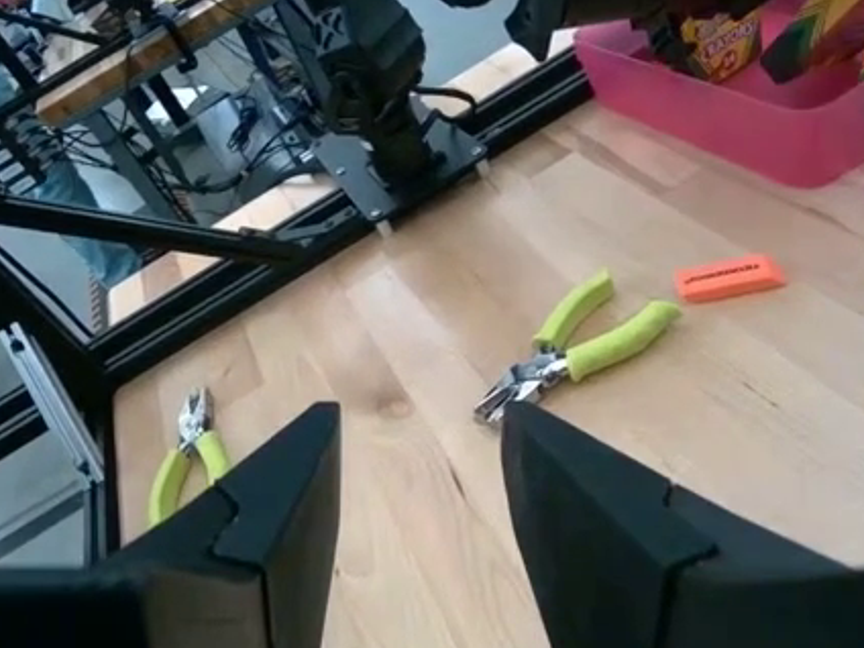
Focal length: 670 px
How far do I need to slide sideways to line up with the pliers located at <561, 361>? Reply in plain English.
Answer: Just about 10.8 cm to the right.
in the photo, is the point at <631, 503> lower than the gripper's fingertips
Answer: Yes.
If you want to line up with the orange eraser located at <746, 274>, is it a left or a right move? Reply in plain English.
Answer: I'd say right.
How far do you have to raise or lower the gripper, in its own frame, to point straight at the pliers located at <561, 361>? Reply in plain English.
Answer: Move the gripper 11.1 cm down.
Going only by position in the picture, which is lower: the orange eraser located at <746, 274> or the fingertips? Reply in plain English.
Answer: In the picture, the fingertips appear lower than the orange eraser located at <746, 274>.
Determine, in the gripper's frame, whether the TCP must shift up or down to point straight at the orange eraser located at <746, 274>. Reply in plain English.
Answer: It's down.
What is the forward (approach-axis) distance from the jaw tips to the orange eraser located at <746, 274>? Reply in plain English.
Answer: 28.6 cm in the pointing direction.
